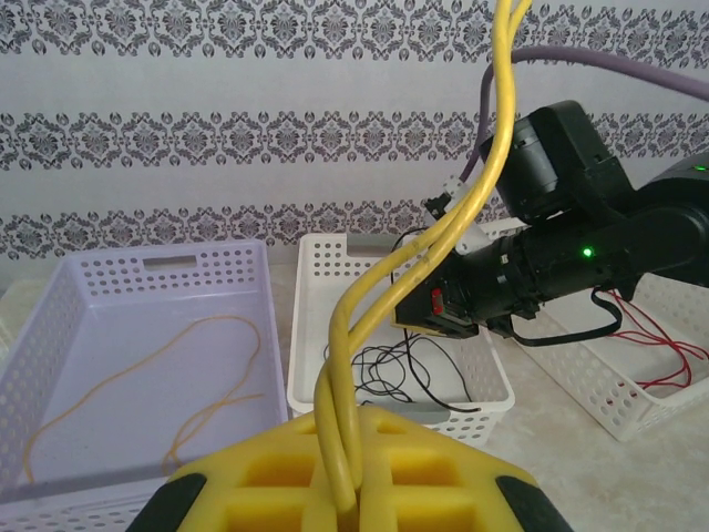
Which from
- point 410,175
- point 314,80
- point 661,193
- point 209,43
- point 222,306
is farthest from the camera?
point 410,175

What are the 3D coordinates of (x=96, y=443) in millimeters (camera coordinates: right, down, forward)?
(-247, 172, 426)

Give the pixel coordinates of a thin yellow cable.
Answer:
[131,371]

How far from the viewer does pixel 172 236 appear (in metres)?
0.635

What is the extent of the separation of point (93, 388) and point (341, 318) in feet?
1.638

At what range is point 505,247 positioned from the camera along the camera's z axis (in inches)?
12.63

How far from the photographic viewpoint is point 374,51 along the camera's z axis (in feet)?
1.777

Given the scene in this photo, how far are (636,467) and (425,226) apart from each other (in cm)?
41.5

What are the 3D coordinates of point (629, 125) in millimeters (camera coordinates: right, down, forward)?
(435, -221, 662)

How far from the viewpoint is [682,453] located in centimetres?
45.1

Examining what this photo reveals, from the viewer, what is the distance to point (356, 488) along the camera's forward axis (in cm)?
6.4

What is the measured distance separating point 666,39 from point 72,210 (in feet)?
2.773

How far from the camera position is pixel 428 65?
1.846 ft

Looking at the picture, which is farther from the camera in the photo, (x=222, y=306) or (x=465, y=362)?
(x=222, y=306)

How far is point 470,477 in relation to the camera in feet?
0.211

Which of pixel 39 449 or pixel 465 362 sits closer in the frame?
pixel 39 449

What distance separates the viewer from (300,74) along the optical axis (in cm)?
54.2

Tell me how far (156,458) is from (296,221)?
366 mm
